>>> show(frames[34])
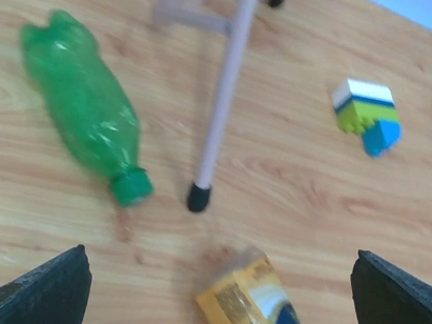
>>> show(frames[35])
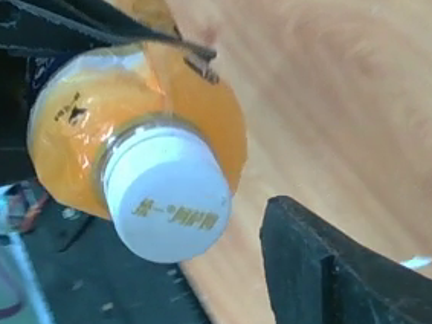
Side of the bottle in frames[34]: left.
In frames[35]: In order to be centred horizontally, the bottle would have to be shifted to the right.
